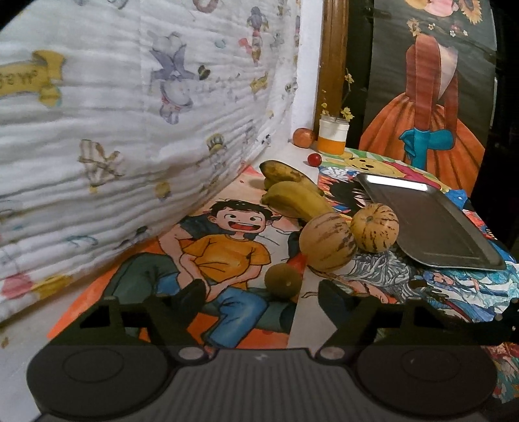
Operator: For an arm entering from the left edge of the camera's view, which of the small olive-brown round fruit located at (283,281) or the orange dress located at (417,109) is first in line?
Robot: the small olive-brown round fruit
Operator: With a depth crop keeping only points closer than some threshold, which of the small red round fruit located at (314,160) or the small olive-brown round fruit located at (283,281) could be kept while the other is removed?
Robot: the small olive-brown round fruit
Operator: If the two were slid sideways, each keeping its distance from the camera, until they overlapped in the picture, which of the small olive-brown round fruit located at (283,281) or the small red round fruit located at (314,160) would be partly hidden?
Robot: the small red round fruit
Operator: Which side of centre would the orange dress located at (417,109) appear on in a copy of this photo wrongly mirrored left-to-right twice, right or left?
Robot: right
Operator: If the image were displayed upside down on a monitor, which of the orange dress located at (417,109) or the small olive-brown round fruit located at (283,281) would a viewer see further down the screen?
Robot: the orange dress
